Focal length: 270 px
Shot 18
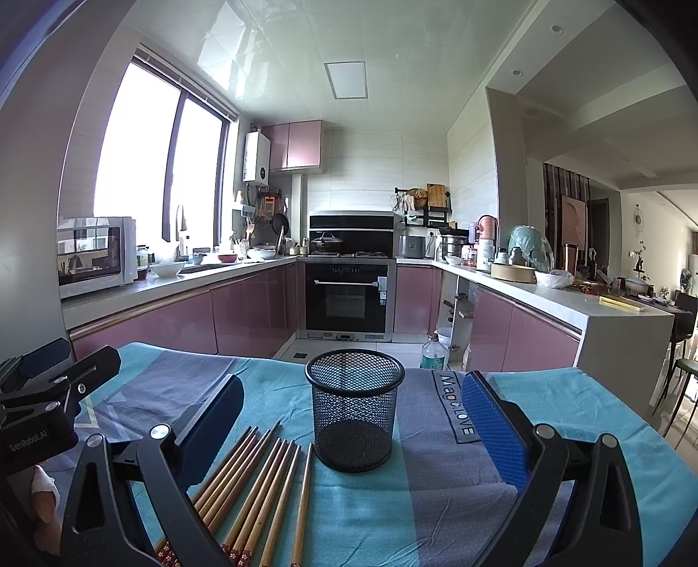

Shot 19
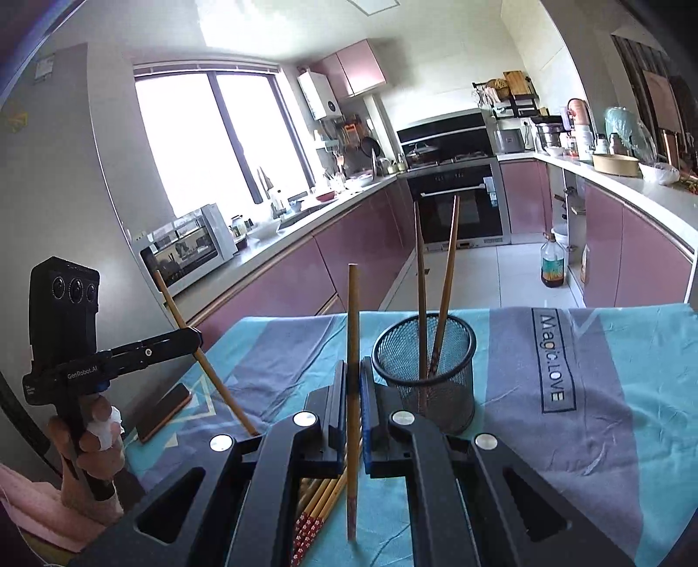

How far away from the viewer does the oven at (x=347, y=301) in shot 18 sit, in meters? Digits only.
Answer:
2.48
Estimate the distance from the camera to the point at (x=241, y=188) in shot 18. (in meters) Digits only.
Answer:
2.27
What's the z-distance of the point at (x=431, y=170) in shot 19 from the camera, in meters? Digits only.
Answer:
2.01
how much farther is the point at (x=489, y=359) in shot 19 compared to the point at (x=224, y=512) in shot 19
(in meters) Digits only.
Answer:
0.24
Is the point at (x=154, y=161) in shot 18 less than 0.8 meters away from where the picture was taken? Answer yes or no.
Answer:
no
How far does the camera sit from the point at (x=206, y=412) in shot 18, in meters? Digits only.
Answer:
0.07
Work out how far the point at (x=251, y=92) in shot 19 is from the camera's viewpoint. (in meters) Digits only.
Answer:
1.64
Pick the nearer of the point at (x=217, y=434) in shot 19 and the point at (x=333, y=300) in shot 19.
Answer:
point at (x=217, y=434) in shot 19
